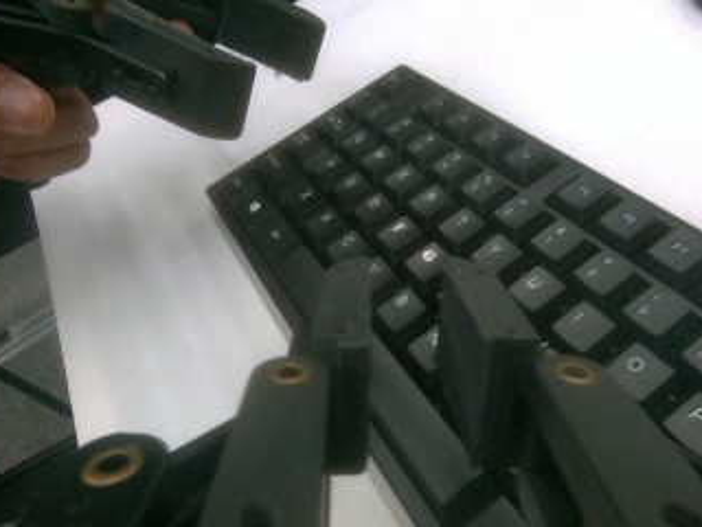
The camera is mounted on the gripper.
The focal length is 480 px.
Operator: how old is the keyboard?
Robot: Can't tell the keyboard's age from a photo.
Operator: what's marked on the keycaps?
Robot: light-coloured letters and symbols
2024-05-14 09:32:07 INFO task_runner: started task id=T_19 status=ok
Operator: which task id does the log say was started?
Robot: The log says task T_19 was started.
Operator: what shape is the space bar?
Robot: long, narrow bar
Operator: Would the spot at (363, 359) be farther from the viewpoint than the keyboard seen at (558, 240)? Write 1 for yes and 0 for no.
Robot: 0
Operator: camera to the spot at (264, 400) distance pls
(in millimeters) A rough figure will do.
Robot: around 63 millimetres
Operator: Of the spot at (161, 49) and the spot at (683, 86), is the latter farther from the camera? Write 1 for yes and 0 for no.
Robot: 1
